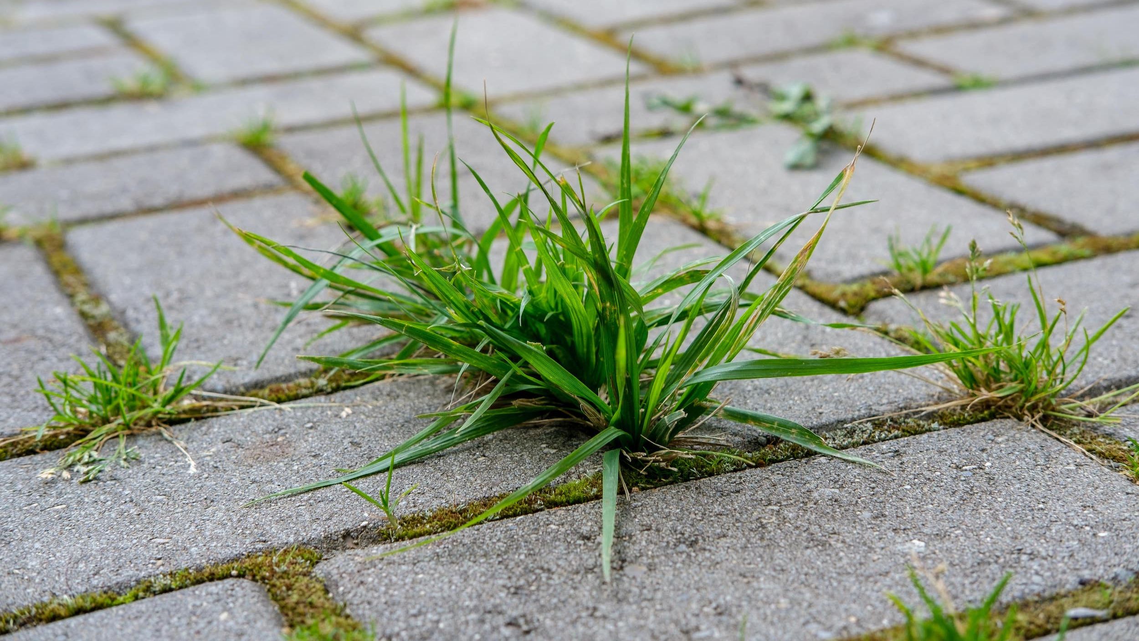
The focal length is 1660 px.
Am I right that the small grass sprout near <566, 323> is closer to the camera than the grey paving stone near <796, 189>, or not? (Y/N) Y.
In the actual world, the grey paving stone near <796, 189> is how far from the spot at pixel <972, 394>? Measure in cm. 19 cm.
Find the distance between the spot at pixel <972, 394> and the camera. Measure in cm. 49 cm.
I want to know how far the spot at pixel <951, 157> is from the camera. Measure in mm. 687 mm.
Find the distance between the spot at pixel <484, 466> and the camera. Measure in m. 0.47 m.
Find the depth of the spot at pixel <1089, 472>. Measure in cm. 46 cm.
